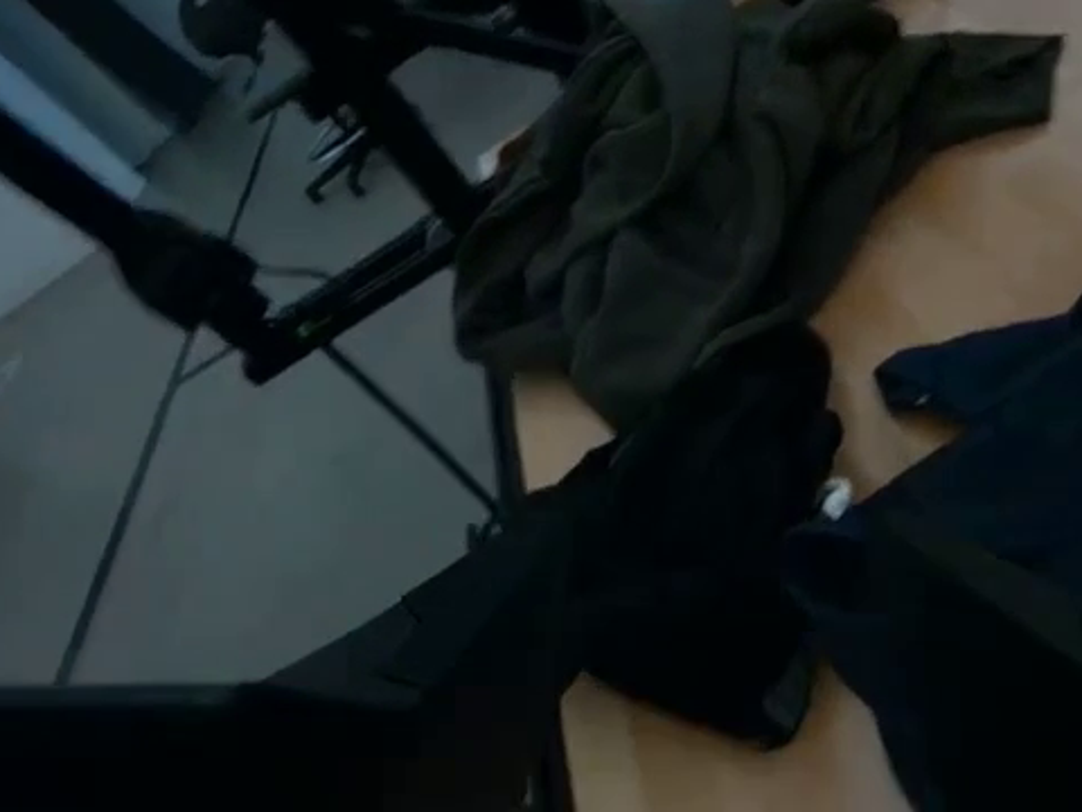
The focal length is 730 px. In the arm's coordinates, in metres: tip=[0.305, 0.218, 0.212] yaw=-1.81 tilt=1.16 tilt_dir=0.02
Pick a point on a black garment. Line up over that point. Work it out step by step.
Black garment: pixel (702, 542)
Spot straight below the gripper: below the image
Gap right in the image ~ -0.075 m
Gap up in the image ~ 0.108 m
Image right, in the arm's axes = (cos(yaw), sin(yaw)) = (cos(-1.81), sin(-1.81)) = (-0.237, -0.972)
Image up, in the arm's axes = (-sin(yaw), cos(yaw)) = (0.972, -0.237)
Move = gap right * image right + gap up * image up = -0.075 * (-0.237, -0.972) + 0.108 * (0.972, -0.237) = (0.123, 0.047) m
Target = tip + move = (0.305, 0.218) + (0.123, 0.047) = (0.428, 0.265) m
Length of the move = sqrt(0.123**2 + 0.047**2) = 0.132 m
Lined up before the move (within 0.02 m)? 0.132 >= 0.02, so no
